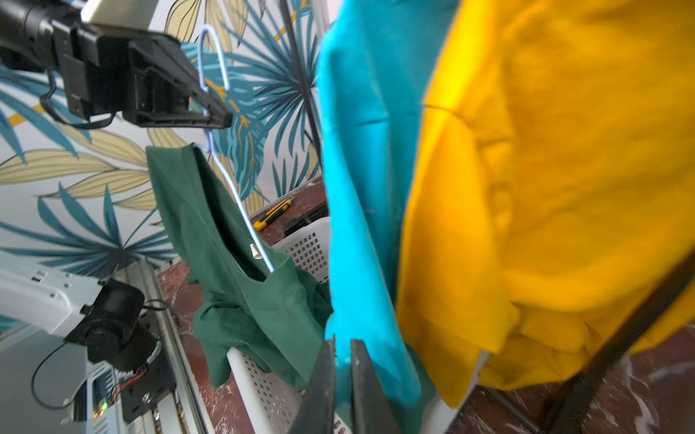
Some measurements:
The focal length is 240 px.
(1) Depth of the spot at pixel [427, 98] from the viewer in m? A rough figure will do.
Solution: 0.10 m.
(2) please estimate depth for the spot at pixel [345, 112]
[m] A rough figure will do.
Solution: 0.10 m.
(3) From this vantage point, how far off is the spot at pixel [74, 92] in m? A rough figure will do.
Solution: 0.19 m.
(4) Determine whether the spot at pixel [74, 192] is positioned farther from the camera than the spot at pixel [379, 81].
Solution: Yes.
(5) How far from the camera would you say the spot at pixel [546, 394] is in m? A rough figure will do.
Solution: 0.32 m.
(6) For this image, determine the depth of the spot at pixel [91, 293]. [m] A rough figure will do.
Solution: 0.35 m.
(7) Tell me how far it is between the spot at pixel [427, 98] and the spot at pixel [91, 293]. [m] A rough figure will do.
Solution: 0.50 m.
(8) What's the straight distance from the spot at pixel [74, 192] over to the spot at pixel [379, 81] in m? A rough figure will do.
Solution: 0.75 m.
